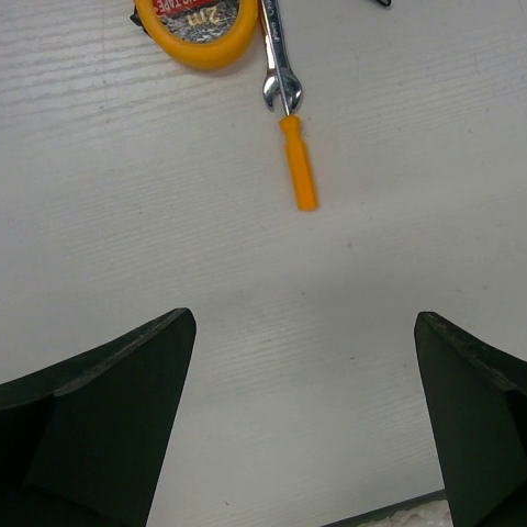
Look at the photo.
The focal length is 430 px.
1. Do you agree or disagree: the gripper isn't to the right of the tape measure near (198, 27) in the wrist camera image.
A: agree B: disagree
B: disagree
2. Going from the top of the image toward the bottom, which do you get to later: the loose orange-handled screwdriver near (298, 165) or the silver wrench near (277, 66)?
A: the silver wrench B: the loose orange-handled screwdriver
B: the loose orange-handled screwdriver
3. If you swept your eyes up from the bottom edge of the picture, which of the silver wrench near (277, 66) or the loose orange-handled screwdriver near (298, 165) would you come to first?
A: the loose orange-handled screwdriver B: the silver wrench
A: the loose orange-handled screwdriver
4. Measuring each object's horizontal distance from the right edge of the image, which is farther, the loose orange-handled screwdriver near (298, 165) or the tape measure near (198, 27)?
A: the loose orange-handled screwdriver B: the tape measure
B: the tape measure
